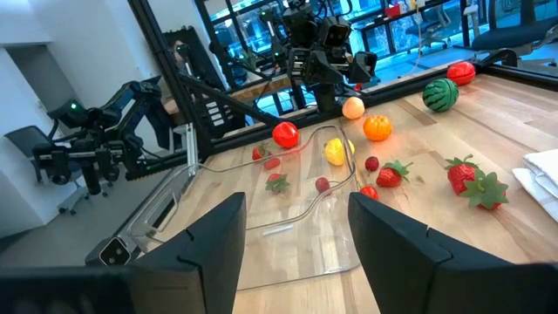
Suppose you stand behind the camera facing the same way. Which shoulder, right or left, is the white cloth at (537,175) farther from? -> left
To approach the strawberry at (394,171) from its side facing away from the gripper, should you come in from the right or left, in the camera's view? -> right
